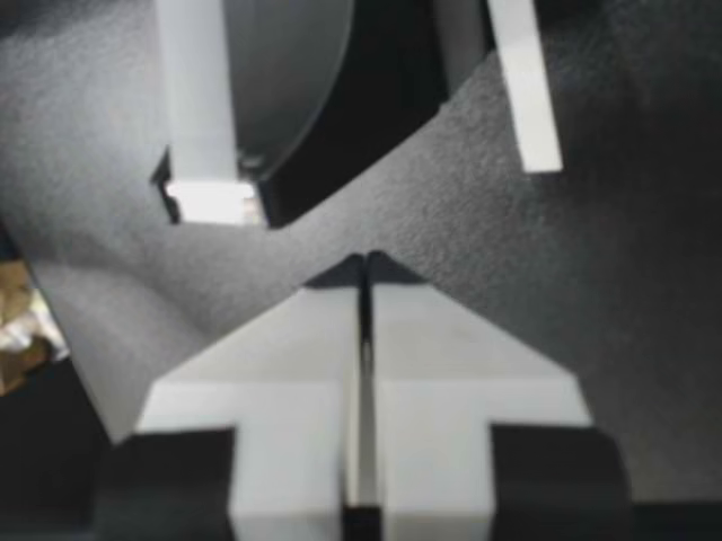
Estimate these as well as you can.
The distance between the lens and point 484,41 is 14.5 centimeters.
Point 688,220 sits 13.9 centimeters from the camera.
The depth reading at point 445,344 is 7.6 centimeters.
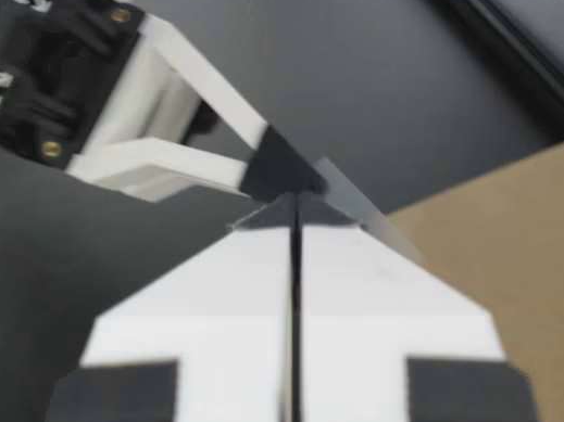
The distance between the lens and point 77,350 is 38.0 centimeters.
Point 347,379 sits 6.0 centimeters from the camera.
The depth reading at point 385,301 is 7.1 centimeters.
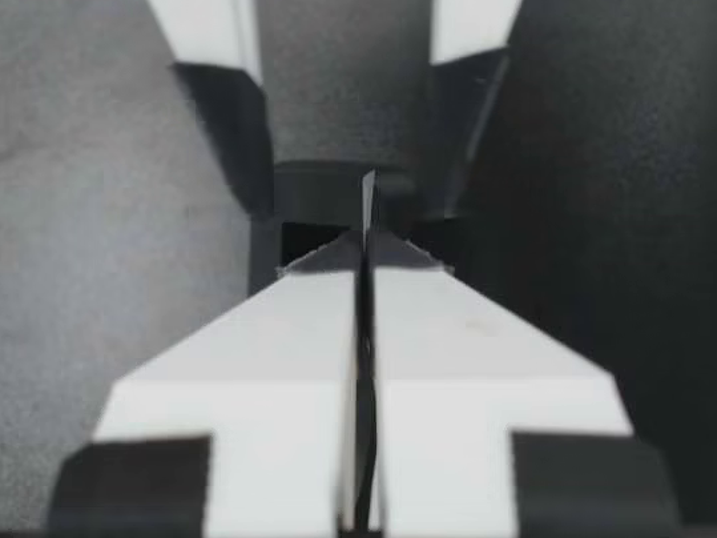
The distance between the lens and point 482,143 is 37.1 centimeters.
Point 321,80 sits 38.8 centimeters from the camera.
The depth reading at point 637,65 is 36.6 centimeters.
